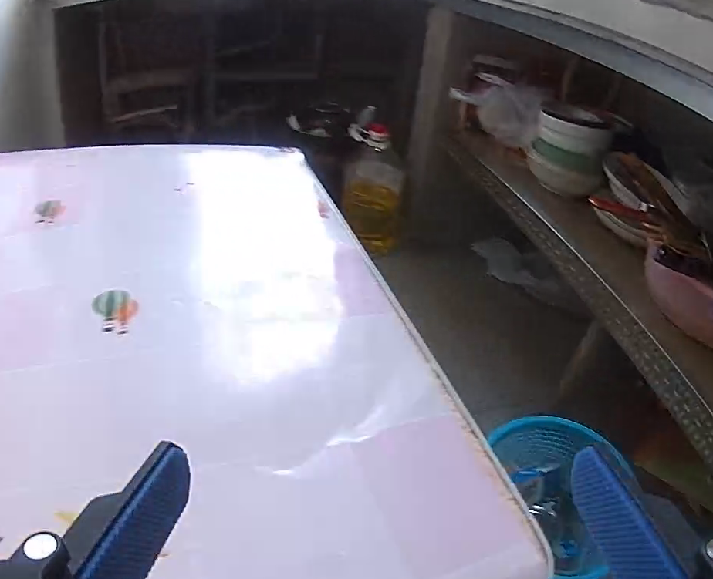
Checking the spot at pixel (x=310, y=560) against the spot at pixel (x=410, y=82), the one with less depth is the spot at pixel (x=310, y=560).
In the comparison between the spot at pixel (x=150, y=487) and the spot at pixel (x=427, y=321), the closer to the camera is the spot at pixel (x=150, y=487).
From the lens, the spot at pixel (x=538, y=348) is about 105.5 cm away.
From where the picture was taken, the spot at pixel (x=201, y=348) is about 31.8 cm away.
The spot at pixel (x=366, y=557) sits 21.1 cm from the camera.
